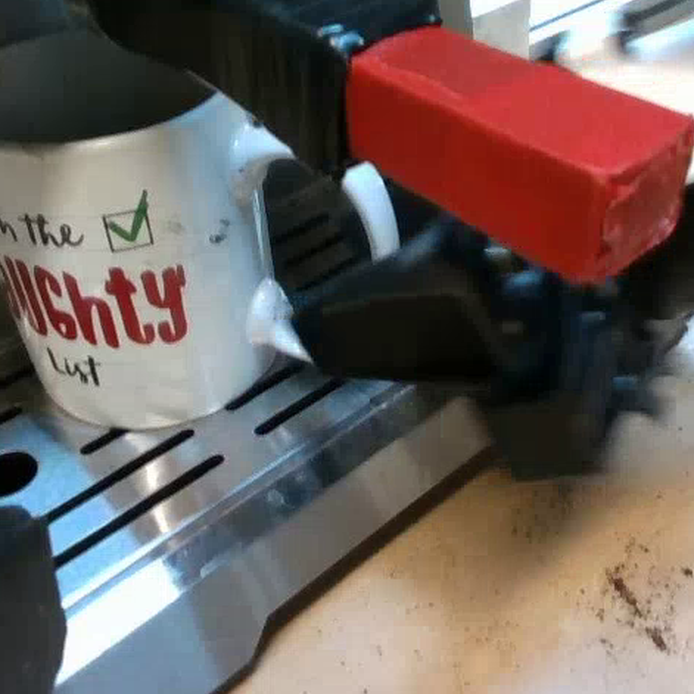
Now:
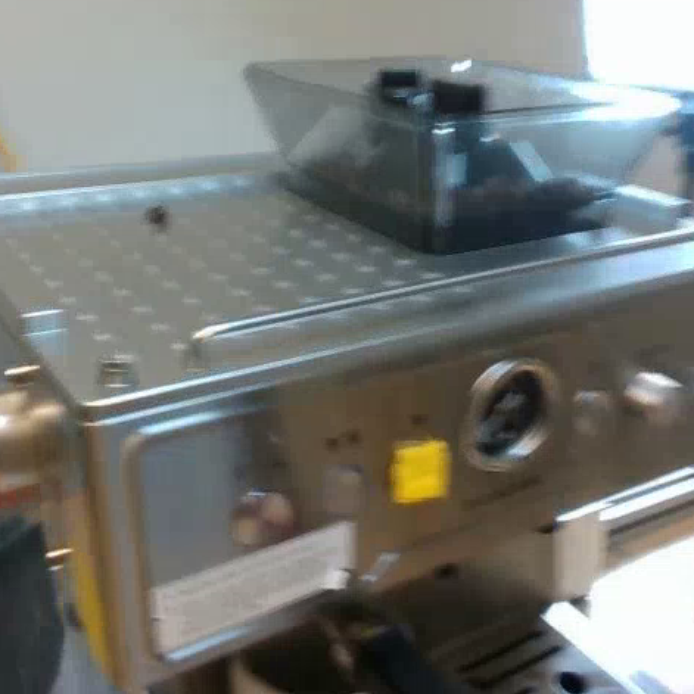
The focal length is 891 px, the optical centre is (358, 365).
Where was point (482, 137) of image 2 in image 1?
out of view
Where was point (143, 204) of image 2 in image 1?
out of view
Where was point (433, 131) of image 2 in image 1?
out of view
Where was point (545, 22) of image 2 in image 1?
out of view
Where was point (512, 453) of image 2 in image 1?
out of view
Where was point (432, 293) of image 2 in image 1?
out of view
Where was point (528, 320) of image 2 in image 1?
out of view
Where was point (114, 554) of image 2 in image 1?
out of view
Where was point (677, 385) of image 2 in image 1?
out of view
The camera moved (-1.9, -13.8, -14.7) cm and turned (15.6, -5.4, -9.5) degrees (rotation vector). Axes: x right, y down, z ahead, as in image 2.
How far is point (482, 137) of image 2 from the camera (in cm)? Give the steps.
Match in image 1: out of view, so can't triangulate
Estimated depth ≈ 34.8 cm
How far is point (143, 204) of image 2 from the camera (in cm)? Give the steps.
Match in image 1: out of view, so can't triangulate
Estimated depth ≈ 40.1 cm
